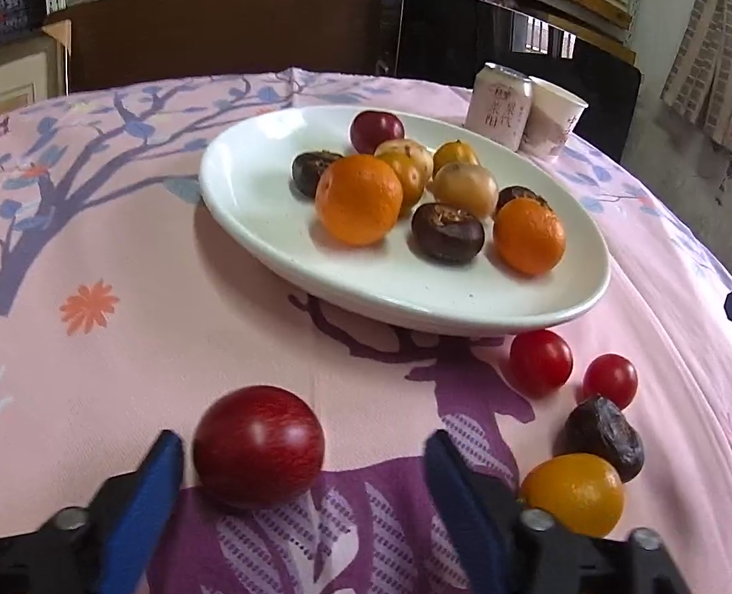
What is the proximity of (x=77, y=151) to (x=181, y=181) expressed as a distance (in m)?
0.131

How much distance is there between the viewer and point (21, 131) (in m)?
0.310

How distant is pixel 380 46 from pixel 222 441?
117.1cm

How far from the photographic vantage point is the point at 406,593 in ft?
0.350

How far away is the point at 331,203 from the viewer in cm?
19.7

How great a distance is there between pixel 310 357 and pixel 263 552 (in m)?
0.082

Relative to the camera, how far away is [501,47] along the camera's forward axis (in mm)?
993

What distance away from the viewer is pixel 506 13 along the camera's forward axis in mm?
925

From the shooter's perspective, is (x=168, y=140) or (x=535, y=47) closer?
(x=168, y=140)

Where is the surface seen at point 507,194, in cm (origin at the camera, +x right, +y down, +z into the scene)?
(9.8, -7.0, 26.5)

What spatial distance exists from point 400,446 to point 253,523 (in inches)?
2.38

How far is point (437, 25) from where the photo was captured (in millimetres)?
925

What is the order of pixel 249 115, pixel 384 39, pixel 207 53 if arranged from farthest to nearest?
pixel 384 39 → pixel 207 53 → pixel 249 115

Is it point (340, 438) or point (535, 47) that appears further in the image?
point (535, 47)

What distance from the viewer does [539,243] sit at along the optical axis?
0.700ft

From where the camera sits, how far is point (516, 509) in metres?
0.080

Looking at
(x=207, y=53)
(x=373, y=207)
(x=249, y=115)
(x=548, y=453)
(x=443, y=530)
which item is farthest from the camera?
(x=207, y=53)

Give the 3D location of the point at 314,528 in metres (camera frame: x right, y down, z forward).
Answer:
(-0.015, 0.075, 0.118)

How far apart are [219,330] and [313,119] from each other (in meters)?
0.212

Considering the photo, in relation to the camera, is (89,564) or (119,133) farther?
(119,133)

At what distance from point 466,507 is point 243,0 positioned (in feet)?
3.751

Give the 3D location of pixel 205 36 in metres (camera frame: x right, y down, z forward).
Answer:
(-0.376, -0.682, 0.847)

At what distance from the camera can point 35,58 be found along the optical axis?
25.76 inches
